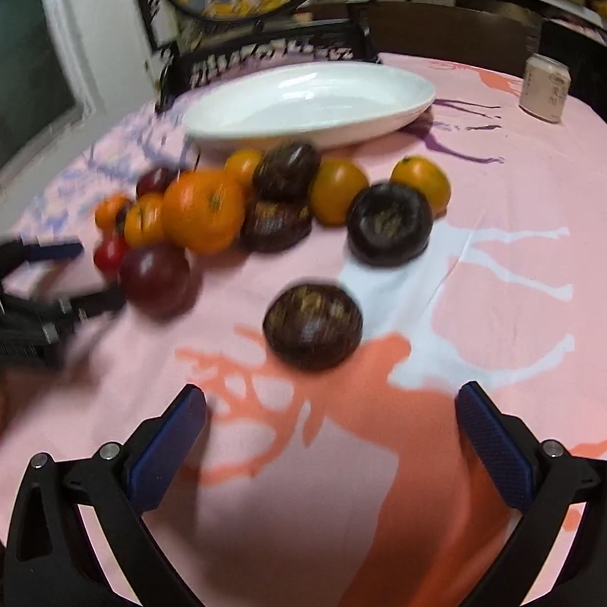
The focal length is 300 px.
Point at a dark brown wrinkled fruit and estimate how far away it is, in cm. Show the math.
Pixel: (313, 321)
Endpoints: (281, 358), (346, 293)
Apparent size = √((346 − 281)² + (358 − 293)²) = 92 px
True size ≈ 3.7 cm
Depth = focal length × true size / apparent size = 300 × 3.7 / 92 = 12.1 cm
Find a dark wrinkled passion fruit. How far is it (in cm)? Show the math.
Pixel: (390, 217)
Endpoints: (347, 224), (432, 224)
Apparent size = 432 − 347 = 85 px
True size ≈ 4.2 cm
Depth = focal length × true size / apparent size = 300 × 4.2 / 85 = 14.8 cm
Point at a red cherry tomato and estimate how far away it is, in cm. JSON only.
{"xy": [109, 254], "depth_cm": 15.4}
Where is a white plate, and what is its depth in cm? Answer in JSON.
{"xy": [327, 104], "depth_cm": 28.1}
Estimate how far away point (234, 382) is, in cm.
12.3
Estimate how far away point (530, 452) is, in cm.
6.2
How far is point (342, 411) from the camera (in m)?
0.113
